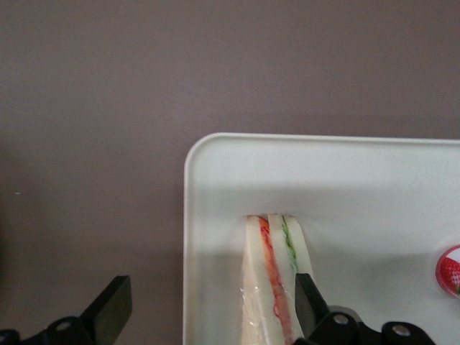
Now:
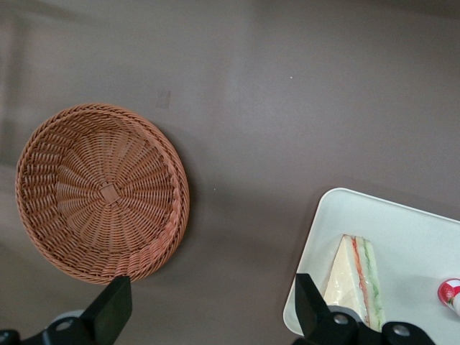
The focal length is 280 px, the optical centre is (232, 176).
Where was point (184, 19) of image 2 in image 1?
out of view
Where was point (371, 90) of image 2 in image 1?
out of view
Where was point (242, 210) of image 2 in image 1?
[72, 217]
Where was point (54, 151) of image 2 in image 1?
out of view
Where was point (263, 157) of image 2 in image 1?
[77, 116]
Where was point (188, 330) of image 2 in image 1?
out of view
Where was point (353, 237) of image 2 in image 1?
[265, 217]
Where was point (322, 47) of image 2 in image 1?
out of view
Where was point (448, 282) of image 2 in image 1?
[449, 254]
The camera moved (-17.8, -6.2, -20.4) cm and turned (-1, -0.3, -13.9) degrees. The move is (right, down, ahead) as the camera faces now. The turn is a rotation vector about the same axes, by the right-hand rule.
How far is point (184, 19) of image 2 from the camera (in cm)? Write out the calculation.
Match in image 1: out of view, so can't triangulate
Depth ≈ 45.6 cm
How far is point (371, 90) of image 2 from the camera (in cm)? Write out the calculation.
Match in image 1: out of view, so can't triangulate
Depth ≈ 43.7 cm
